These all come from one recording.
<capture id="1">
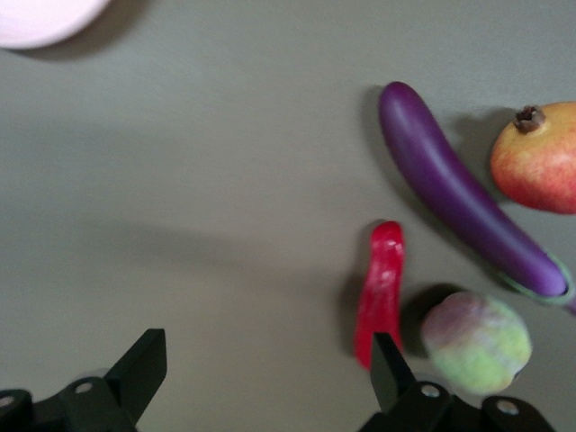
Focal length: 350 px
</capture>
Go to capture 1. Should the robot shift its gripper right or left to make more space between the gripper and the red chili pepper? left
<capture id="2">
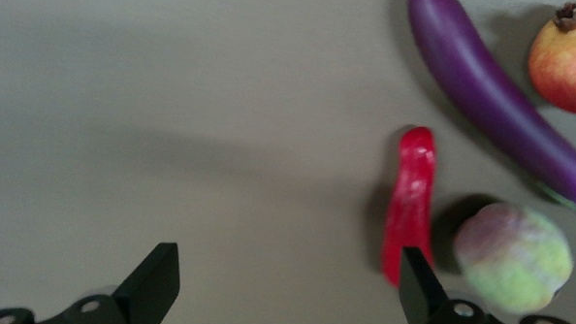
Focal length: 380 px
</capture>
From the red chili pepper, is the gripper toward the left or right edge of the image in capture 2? left
